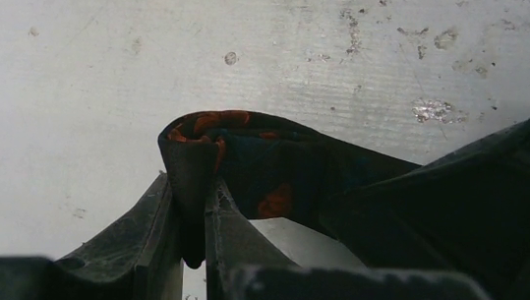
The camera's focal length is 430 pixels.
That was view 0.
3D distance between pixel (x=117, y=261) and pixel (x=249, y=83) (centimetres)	16
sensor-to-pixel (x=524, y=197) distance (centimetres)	12
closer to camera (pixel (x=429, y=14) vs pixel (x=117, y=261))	pixel (x=117, y=261)
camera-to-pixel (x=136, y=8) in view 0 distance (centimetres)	24
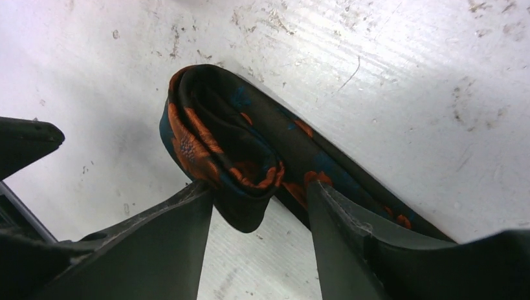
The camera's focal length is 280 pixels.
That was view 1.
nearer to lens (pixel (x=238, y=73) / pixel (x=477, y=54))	pixel (x=477, y=54)
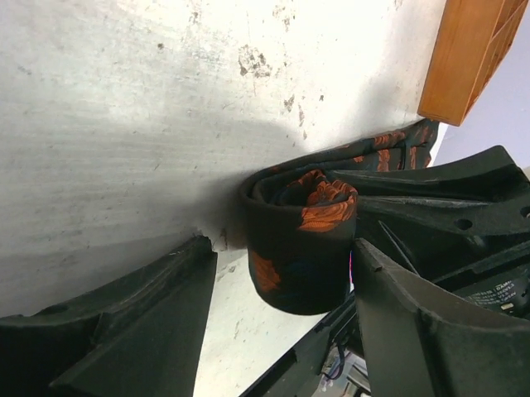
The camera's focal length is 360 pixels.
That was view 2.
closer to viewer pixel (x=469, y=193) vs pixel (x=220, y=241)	pixel (x=220, y=241)
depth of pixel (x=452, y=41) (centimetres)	34
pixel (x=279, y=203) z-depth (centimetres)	17
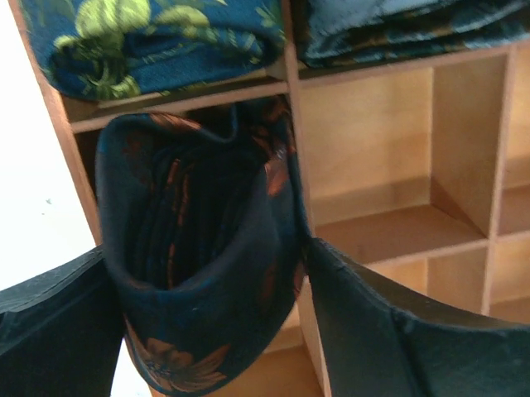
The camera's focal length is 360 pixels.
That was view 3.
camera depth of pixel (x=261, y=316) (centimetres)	12
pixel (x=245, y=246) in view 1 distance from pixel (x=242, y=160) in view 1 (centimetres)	8
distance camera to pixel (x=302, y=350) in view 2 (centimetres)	38
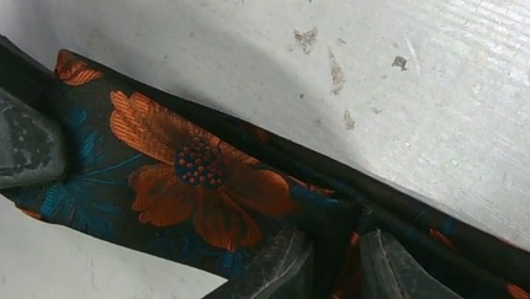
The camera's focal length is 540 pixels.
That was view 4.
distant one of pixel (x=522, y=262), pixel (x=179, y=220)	pixel (x=179, y=220)
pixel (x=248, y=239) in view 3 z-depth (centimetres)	11
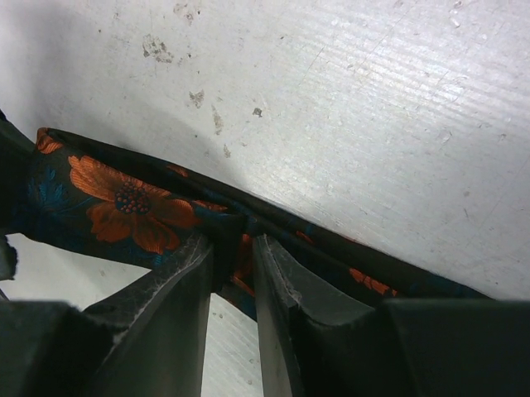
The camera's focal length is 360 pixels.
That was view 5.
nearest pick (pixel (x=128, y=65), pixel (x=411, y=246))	pixel (x=411, y=246)
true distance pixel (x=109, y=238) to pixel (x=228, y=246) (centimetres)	5
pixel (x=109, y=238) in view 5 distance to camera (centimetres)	15
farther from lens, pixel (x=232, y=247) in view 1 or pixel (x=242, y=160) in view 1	pixel (x=232, y=247) in view 1
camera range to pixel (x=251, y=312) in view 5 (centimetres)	16
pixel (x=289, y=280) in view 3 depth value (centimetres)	13
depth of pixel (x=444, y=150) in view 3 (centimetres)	19
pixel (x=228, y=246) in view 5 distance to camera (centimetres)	15
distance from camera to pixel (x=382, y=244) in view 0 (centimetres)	17
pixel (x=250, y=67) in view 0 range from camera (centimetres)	22
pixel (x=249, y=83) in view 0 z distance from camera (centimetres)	22
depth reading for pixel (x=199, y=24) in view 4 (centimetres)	19
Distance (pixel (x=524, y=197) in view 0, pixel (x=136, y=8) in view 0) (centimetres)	21
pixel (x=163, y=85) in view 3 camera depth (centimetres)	15
